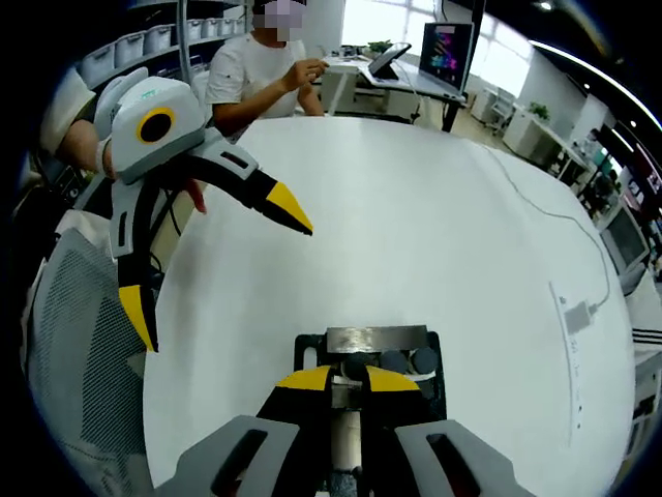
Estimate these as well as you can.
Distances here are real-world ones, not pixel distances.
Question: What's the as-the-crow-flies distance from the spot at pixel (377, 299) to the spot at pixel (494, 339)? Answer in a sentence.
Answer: The spot at pixel (494, 339) lies at a distance from the spot at pixel (377, 299) of about 151 mm.

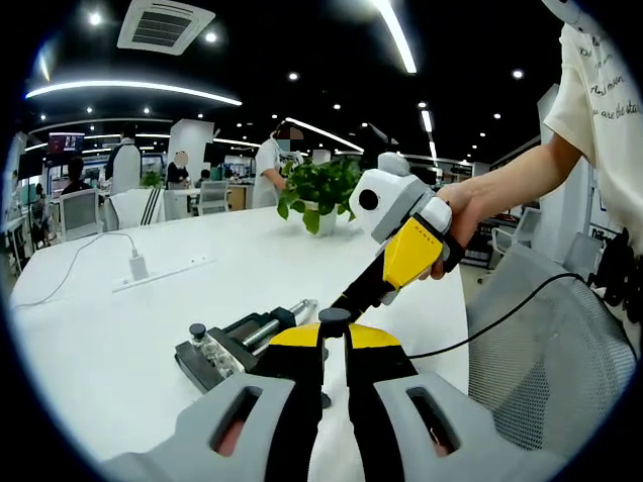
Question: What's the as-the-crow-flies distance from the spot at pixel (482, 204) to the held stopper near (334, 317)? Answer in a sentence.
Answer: The held stopper near (334, 317) lies at a distance from the spot at pixel (482, 204) of about 201 mm.

